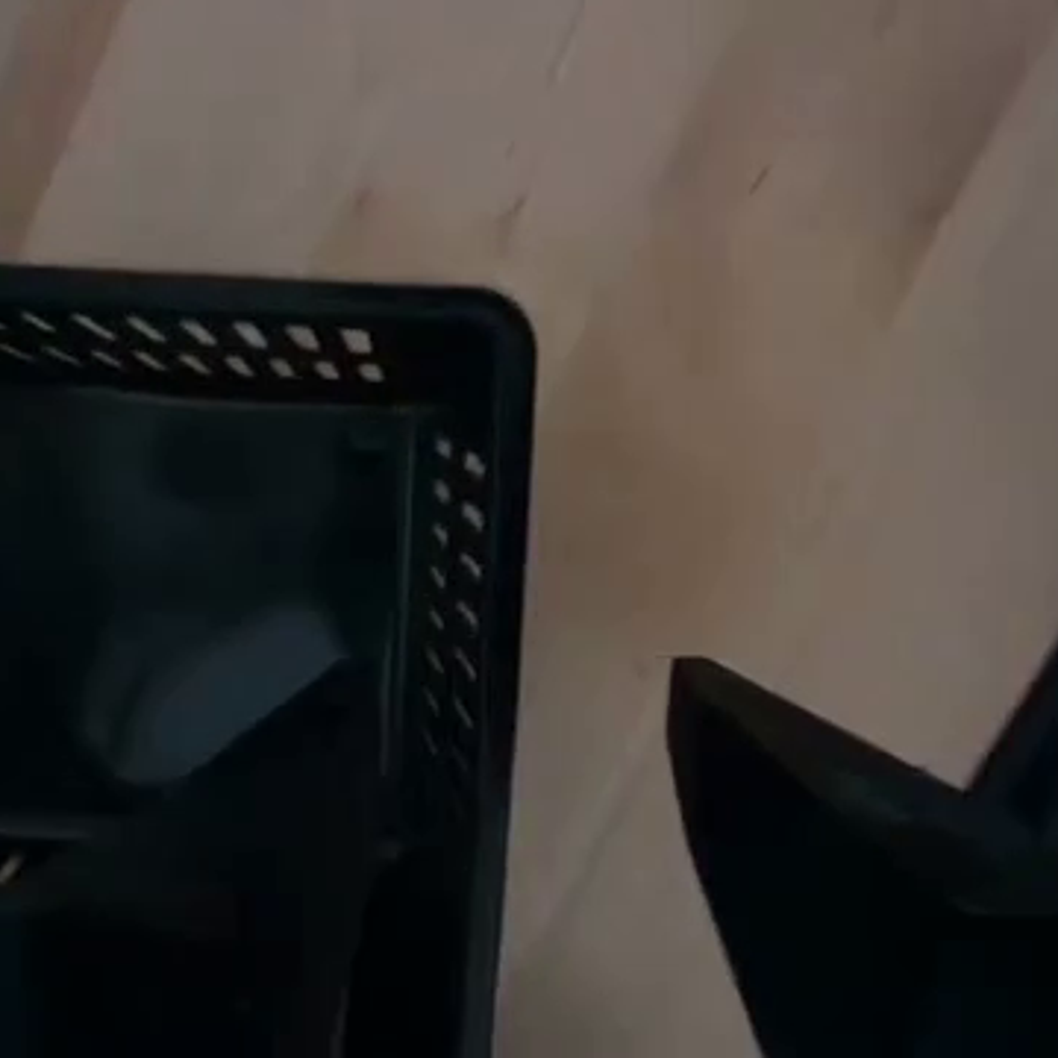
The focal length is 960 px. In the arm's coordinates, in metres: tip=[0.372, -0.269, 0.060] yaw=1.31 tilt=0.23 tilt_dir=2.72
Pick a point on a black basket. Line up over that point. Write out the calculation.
Black basket: at (16, 553)
Spot straight below the gripper: (495, 604)
Offset right in the image ≈ -0.084 m
Offset up in the image ≈ 0.010 m
Image right, in the arm's axes = (cos(yaw), sin(yaw)) = (cos(1.31), sin(1.31)) = (0.258, 0.966)
Image up, in the arm's axes = (-sin(yaw), cos(yaw)) = (-0.966, 0.258)
Move = offset right × image right + offset up × image up = -0.084 × (0.258, 0.966) + 0.010 × (-0.966, 0.258) = (-0.031, -0.079) m
Target = tip + move = (0.372, -0.269) + (-0.031, -0.079) = (0.341, -0.348) m
Distance to move = √((-0.031)² + (-0.079)²) = 0.085 m
Already lined up (within 0.02 m)? 0.085 ≥ 0.02, so no
